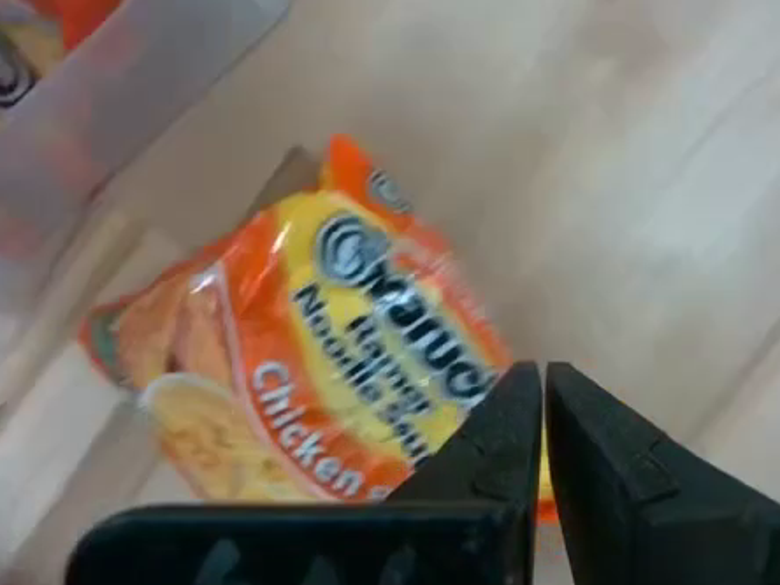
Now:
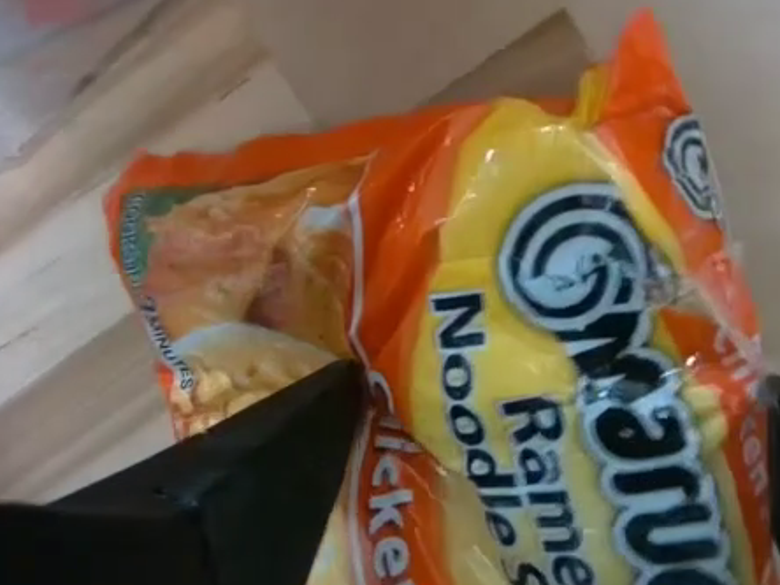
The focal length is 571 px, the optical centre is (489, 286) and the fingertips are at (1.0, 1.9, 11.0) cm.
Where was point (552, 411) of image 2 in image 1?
[367, 320]
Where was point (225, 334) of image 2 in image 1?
[166, 382]
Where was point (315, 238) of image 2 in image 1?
[199, 291]
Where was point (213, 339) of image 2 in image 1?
[167, 389]
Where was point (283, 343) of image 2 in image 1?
[197, 381]
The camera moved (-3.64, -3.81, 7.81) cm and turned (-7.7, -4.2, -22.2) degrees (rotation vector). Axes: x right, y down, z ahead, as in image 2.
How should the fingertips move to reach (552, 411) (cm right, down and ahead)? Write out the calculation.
In image 1: (367, 320)
Lens distortion: small
Without the rotation = (367, 320) rotated by (7.7, 4.2, 22.2) degrees = (419, 205)
Shift in y = 205 − 411 = -206 px
Pixels from centre = 205 − 286 = -81 px
Depth = (focal length × move down − pixels from centre × move ahead) ÷ shift = (571 × (-3.81) − (-81) × 7.81) ÷ (-206) = (-2175.51 − (-632.61)) ÷ (-206) = -1542.9 ÷ (-206) = 7.5 cm
Right of the camera = (x − centre x) × depth ÷ focal length = (552 − 489) × 7.5 ÷ 571 = 0.8 cm
Down from the camera = (y − centre y) × depth ÷ focal length = (411 − 286) × 7.5 ÷ 571 = 1.6 cm
From the fingertips = (right, down, depth) − fingertips = (0.8, 1.6, 7.5) − (1.0, 1.9, 11.0) = (-0.2, -0.3, -3.5) cm
If I closed now, would that point be between the fingertips? maybe
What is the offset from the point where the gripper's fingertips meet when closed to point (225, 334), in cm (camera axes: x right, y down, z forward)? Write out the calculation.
In image 1: (166, 382)
Lens distortion: small
Without the rotation = (166, 382) rotated by (7.7, 4.2, 22.2) degrees = (221, 188)
Shift in y = 188 − 334 = -146 px
Pixels from centre = 188 − 286 = -98 px
Depth = (focal length × move down − pixels from centre × move ahead) ÷ shift = (571 × (-3.81) − (-98) × 7.81) ÷ (-146) = (-2175.51 − (-765.38)) ÷ (-146) = -1410.13 ÷ (-146) = 9.7 cm
Right of the camera = (x − centre x) × depth ÷ focal length = (225 − 489) × 9.7 ÷ 571 = -4.5 cm
Down from the camera = (y − centre y) × depth ÷ focal length = (334 − 286) × 9.7 ÷ 571 = 0.8 cm
From the fingertips = (right, down, depth) − fingertips = (-4.5, 0.8, 9.7) − (1.0, 1.9, 11.0) = (-5.5, -1.1, -1.3) cm
If I closed now, would that point be between the fingertips? no
